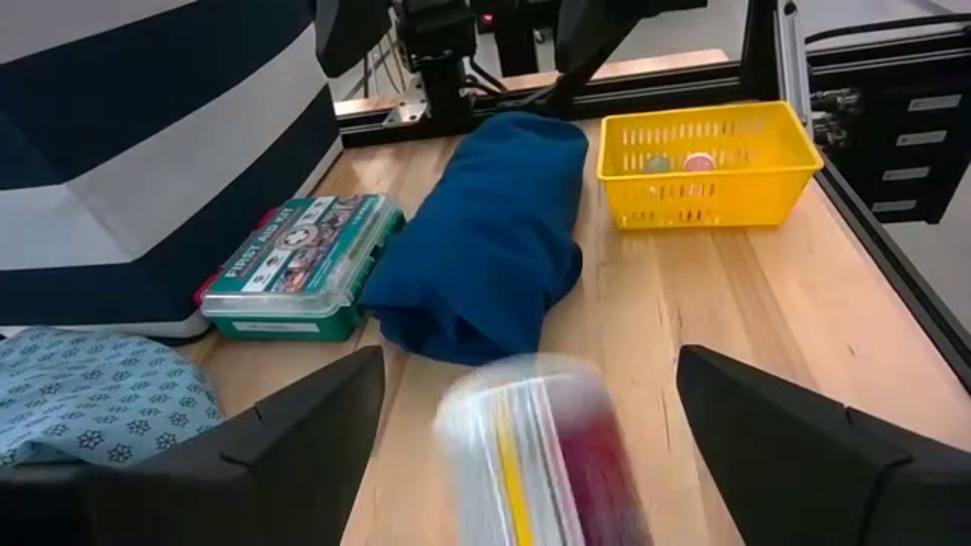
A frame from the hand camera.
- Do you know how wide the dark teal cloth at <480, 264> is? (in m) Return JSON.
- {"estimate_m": 0.122}
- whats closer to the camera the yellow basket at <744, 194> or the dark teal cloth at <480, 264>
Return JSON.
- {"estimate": "dark teal cloth"}
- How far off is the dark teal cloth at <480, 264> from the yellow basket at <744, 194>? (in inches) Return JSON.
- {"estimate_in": 8.0}
